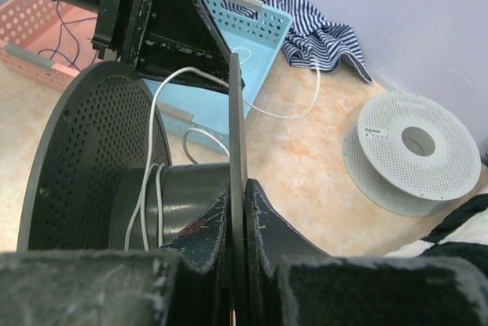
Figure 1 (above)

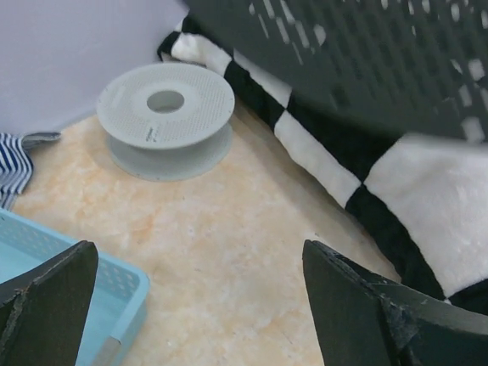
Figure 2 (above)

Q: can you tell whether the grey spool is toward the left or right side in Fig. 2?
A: left
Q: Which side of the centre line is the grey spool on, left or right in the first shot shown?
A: right
